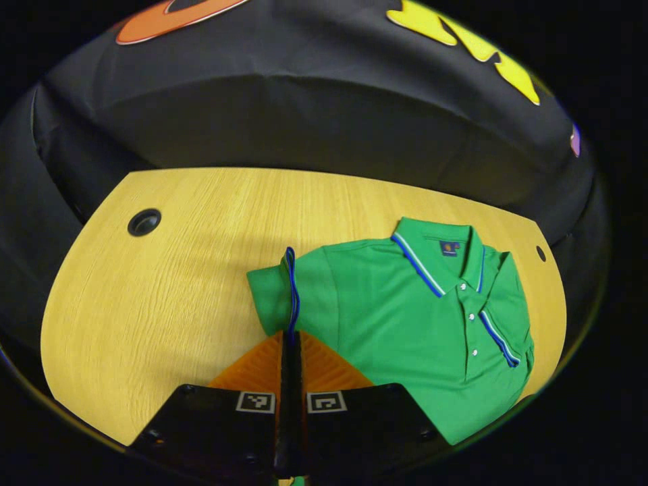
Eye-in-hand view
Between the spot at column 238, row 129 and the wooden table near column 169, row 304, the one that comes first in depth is the wooden table near column 169, row 304.
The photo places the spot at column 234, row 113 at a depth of 23.2 cm.
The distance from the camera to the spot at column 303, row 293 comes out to 20.5 cm.
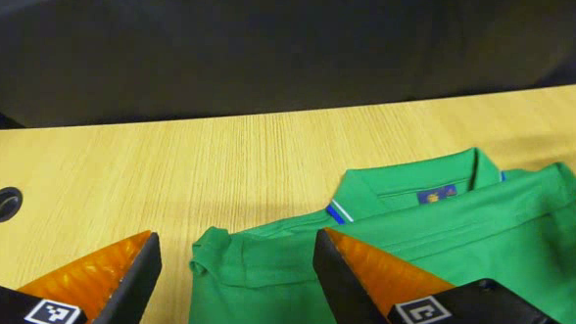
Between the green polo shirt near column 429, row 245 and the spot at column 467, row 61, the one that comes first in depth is the green polo shirt near column 429, row 245.
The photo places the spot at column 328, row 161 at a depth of 31.2 cm.
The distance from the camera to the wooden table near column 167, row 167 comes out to 30.2 cm.
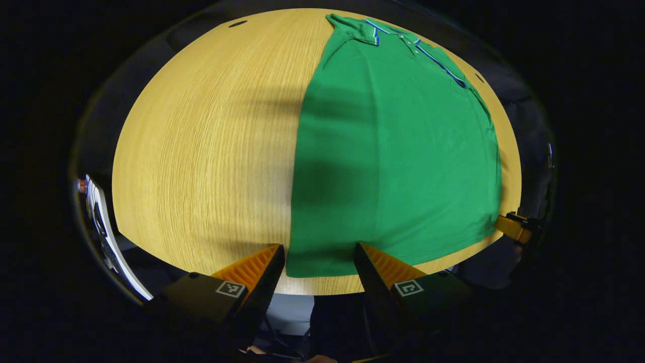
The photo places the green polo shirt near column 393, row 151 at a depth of 14.1 cm.
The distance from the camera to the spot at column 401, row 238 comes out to 13.9 cm.
